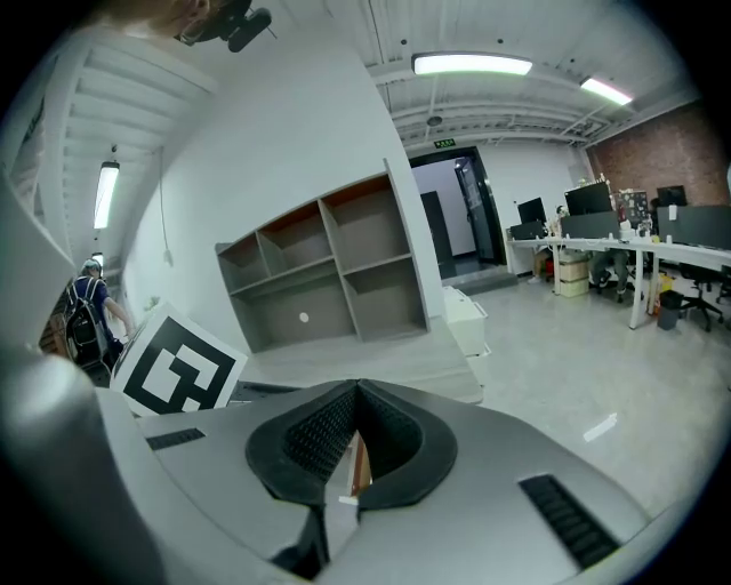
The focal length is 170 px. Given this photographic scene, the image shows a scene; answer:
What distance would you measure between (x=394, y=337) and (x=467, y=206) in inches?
150.04

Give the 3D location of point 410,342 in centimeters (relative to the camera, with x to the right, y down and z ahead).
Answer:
(16.7, 16.0, 55.9)

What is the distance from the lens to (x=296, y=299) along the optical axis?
2.665ft

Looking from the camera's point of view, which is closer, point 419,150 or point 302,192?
point 302,192

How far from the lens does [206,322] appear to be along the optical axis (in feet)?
3.454

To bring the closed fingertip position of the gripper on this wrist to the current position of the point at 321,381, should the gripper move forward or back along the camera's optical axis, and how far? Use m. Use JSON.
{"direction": "forward", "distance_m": 0.372}

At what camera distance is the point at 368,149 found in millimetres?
577

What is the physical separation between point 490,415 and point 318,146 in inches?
36.20

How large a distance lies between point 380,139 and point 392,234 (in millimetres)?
403

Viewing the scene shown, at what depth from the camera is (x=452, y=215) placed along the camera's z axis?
328.2cm

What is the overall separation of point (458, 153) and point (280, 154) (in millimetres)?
3441

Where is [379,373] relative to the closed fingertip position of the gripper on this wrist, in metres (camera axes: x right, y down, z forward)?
(0.059, 0.162, 0.342)

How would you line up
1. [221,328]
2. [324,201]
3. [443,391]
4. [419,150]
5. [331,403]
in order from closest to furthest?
[331,403] < [443,391] < [324,201] < [221,328] < [419,150]

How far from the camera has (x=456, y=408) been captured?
0.214 ft

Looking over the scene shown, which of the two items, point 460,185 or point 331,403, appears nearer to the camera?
point 331,403

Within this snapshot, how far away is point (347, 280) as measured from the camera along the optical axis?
2.134ft

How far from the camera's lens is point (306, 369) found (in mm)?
563

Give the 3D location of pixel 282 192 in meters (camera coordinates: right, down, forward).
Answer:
(-0.359, -0.471, 0.690)

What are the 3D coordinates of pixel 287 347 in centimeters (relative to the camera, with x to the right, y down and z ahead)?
(-36.4, 26.3, 80.0)

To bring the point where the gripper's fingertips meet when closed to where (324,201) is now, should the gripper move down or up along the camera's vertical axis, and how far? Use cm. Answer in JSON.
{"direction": "up", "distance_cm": 39.5}

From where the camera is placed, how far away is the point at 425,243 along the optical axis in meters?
0.635

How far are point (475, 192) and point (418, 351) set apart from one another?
12.142 feet

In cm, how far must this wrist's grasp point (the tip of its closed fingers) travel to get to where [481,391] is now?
33.5

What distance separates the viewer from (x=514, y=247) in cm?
248.7

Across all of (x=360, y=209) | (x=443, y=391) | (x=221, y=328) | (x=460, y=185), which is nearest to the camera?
(x=443, y=391)

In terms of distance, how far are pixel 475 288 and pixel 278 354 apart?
3100 mm

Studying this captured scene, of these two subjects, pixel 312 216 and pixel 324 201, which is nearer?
pixel 324 201
